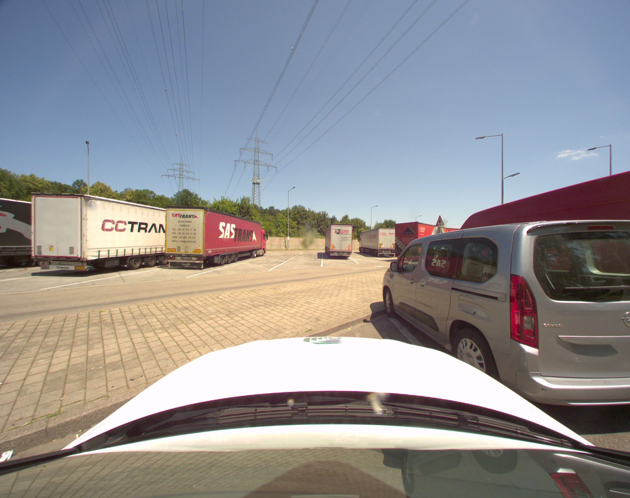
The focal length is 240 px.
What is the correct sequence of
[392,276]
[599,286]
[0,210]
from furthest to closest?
[0,210]
[392,276]
[599,286]

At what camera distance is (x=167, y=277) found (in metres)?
12.3

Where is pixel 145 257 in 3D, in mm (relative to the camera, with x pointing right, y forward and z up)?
(-11386, 15466, -610)

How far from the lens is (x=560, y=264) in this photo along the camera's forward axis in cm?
208

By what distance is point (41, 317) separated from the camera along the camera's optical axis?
5.10 metres

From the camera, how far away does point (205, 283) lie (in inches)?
395

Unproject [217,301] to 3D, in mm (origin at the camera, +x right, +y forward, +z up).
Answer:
(-2603, 6025, -1361)

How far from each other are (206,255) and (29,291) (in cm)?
776

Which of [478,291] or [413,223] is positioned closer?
[478,291]

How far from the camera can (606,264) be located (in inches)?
78.7

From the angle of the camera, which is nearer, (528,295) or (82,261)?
(528,295)

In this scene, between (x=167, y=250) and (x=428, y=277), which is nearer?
(x=428, y=277)

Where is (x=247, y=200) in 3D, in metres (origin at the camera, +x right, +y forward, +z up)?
(-14.17, 46.23, 9.06)

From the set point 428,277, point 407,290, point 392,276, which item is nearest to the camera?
point 428,277

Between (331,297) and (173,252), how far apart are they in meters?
13.0

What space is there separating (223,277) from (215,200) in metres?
36.8

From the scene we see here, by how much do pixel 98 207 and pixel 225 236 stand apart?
7482mm

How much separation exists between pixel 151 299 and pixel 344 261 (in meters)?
19.0

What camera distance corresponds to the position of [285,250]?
154 feet

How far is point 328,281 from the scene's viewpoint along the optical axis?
30.7 feet

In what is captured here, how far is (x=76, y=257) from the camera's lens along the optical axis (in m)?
11.5

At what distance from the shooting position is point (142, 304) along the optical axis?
5669 mm

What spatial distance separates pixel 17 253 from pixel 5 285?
6832 mm
